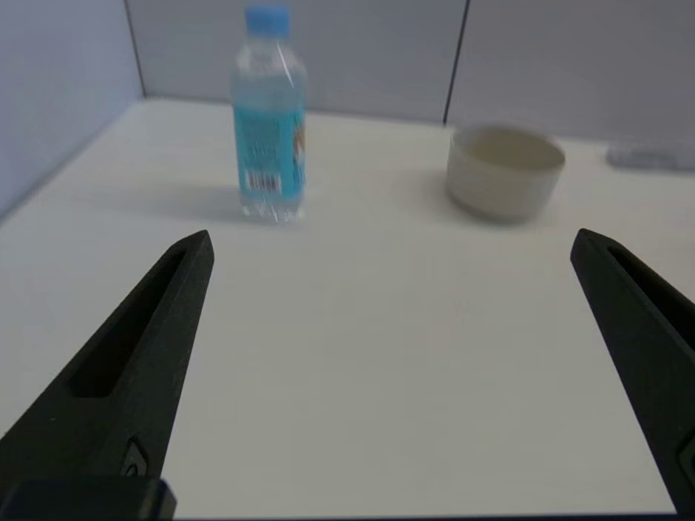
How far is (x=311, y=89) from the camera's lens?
2.065 ft

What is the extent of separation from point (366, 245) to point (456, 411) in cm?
17.4

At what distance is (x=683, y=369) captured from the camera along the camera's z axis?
0.256ft

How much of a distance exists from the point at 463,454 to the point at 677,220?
38.2cm

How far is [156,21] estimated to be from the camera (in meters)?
0.60

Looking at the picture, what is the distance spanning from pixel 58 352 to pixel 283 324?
0.15 metres

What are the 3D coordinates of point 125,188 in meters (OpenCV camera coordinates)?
(-0.217, -0.071, 0.472)

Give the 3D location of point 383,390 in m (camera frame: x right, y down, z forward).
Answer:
(0.023, 0.084, 0.306)

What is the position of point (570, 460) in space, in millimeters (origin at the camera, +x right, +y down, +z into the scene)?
(132, 118, 274)

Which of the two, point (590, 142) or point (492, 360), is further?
point (590, 142)

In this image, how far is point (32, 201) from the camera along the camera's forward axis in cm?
44.8

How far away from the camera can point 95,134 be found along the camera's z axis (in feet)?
1.83

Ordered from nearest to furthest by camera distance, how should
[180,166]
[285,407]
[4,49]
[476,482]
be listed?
[476,482]
[285,407]
[4,49]
[180,166]

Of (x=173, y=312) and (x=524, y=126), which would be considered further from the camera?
(x=524, y=126)

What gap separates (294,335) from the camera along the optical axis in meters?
0.34

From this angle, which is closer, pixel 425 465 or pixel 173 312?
pixel 173 312

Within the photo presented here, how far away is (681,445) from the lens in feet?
0.26

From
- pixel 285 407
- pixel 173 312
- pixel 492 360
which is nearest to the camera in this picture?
pixel 173 312

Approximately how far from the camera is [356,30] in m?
0.58

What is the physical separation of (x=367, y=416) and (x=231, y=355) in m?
0.10

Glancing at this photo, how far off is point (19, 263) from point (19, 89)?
0.555 ft

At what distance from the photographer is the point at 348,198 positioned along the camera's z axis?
18.95 inches
